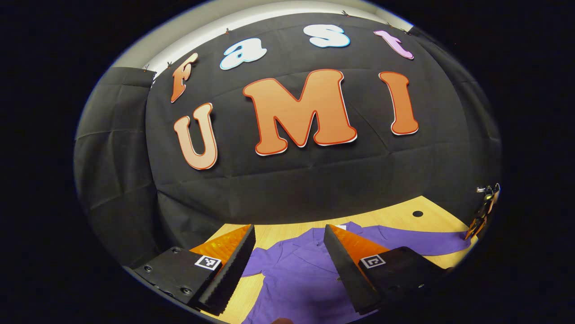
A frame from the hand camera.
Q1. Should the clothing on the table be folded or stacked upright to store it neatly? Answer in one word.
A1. Folded

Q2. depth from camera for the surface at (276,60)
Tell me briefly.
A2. The depth of the surface at (276,60) is 44.4 centimetres.

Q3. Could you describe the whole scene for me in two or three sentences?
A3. A fisheye view shows two gripper jaws with orange inner parts reaching over a light wooden table with a purple garment spread on it. Behind it hangs a black cloth backdrop with large letters spelling "Fast UMI".

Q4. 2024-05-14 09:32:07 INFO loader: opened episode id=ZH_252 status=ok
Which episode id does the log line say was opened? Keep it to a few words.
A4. Episode ZH_252

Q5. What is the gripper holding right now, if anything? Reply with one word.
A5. Nothing

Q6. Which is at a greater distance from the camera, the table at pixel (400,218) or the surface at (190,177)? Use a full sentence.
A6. Looking at the table at pixel (400,218) and the surface at (190,177), the one further back is the surface at (190,177).

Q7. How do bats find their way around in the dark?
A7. Most bats use echolocation, making high-pitched calls and listening for the echoes.

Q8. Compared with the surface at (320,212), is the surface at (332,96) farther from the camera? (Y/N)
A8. N.

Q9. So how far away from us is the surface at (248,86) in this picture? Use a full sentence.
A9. The camera sees the surface at (248,86) at a depth of 48.2 centimetres.

